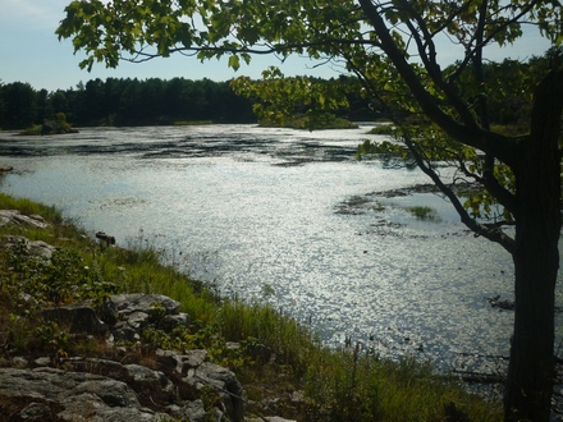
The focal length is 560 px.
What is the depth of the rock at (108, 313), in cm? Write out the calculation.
Endpoints: (110, 301), (110, 326)
Real span ≈ 32.1 cm
Span in pixels = 326 − 301 = 25 px
Distance = focal length × real span ÷ span in pixels = 560 × 32.1 ÷ 25 = 719.0 cm
